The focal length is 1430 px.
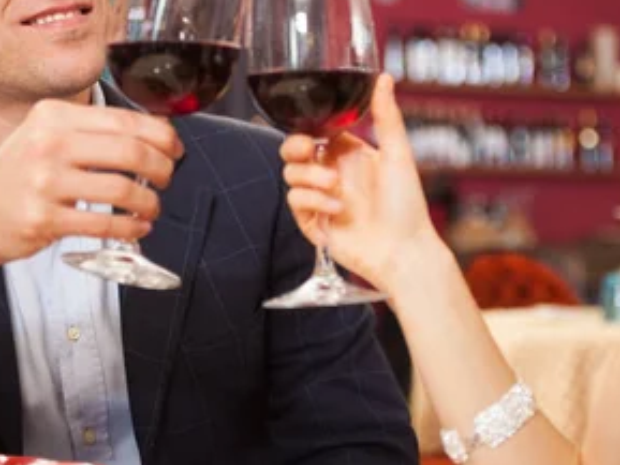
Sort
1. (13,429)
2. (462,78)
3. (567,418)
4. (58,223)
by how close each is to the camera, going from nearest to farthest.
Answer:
1. (58,223)
2. (13,429)
3. (567,418)
4. (462,78)

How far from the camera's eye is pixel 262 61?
135 centimetres

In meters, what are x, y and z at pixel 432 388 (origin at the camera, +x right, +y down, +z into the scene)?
(0.11, 0.15, 1.35)

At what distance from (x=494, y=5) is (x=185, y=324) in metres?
8.07

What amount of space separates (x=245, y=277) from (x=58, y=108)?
0.72 metres

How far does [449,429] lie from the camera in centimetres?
134

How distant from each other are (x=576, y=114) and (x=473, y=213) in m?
1.30

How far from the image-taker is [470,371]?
1336 millimetres

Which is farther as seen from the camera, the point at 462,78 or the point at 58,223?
the point at 462,78

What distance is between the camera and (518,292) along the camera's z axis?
4.66 meters

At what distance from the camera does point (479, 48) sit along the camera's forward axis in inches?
376

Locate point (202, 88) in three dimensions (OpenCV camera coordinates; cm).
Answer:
(-10, -13, 134)

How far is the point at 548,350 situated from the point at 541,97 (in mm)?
6138

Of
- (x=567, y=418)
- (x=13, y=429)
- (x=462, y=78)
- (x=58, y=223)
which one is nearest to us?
(x=58, y=223)

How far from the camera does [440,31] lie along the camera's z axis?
941cm

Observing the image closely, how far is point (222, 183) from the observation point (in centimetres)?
200

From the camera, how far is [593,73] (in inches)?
394

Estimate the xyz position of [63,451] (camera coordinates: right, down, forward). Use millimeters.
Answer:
(-315, 279, 1854)

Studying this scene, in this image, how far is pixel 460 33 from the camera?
31.1 feet

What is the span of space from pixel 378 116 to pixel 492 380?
0.89 ft

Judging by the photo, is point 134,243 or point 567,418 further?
point 567,418

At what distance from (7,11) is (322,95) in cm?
77
